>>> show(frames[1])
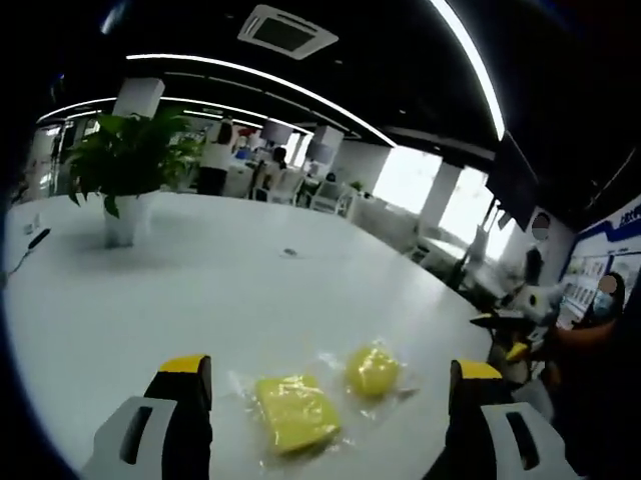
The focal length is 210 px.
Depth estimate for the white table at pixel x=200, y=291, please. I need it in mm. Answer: 329 mm
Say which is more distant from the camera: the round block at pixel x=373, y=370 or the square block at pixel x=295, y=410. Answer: the round block
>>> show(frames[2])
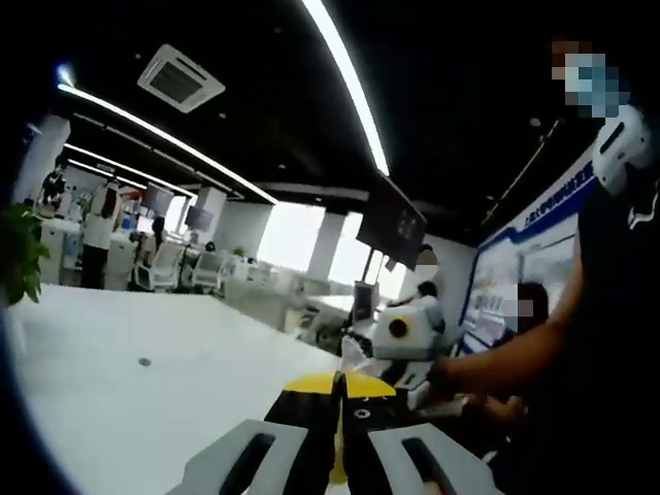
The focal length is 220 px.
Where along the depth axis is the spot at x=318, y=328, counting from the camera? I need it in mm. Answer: 2368 mm
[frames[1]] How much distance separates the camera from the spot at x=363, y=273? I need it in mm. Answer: 678 mm
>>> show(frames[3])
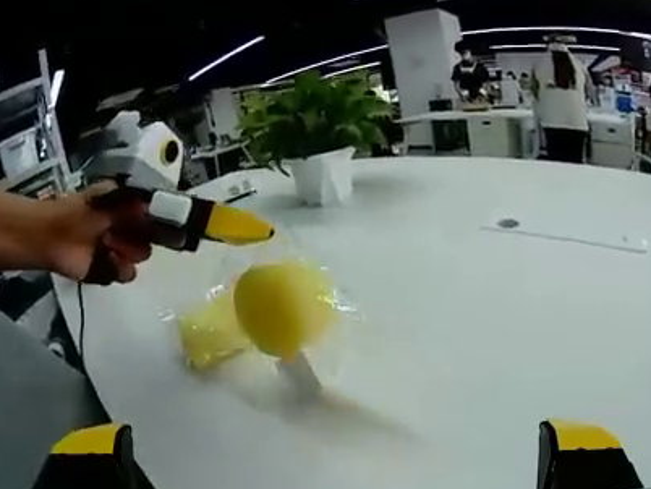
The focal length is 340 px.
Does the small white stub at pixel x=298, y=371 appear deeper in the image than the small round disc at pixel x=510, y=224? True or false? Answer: false
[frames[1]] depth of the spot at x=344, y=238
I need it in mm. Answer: 969 mm
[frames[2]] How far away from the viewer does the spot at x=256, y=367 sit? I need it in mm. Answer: 599 mm
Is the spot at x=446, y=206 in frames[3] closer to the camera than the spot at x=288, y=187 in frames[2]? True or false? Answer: true
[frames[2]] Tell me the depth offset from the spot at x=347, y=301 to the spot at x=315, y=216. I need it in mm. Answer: 2276 mm
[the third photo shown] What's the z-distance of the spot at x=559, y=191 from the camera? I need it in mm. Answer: 628 mm
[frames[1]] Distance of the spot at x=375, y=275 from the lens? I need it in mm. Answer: 695 mm
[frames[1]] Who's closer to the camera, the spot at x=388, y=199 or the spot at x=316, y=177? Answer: the spot at x=316, y=177
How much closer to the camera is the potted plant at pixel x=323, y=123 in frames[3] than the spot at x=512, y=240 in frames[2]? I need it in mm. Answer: 1612 mm
